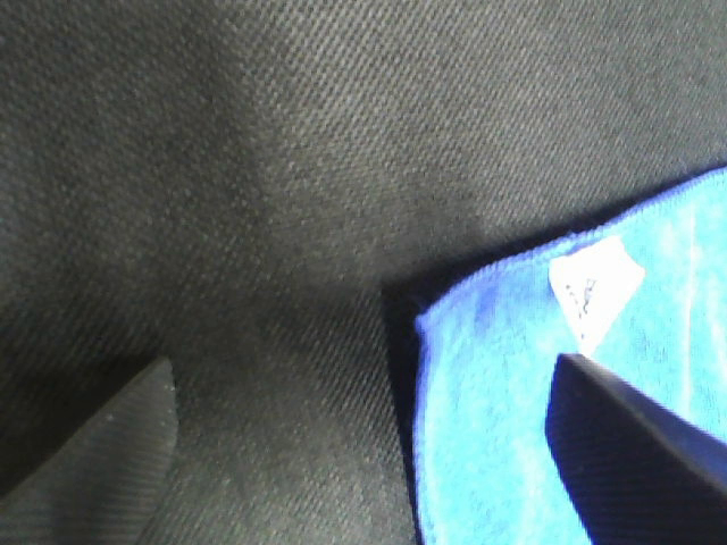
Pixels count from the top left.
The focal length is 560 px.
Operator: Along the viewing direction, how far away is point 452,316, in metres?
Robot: about 0.148 m
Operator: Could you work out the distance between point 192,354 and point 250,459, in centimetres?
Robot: about 2.9 cm
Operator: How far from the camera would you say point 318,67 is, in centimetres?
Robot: about 12.9 cm
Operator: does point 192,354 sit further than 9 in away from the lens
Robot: no
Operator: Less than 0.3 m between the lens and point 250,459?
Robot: yes
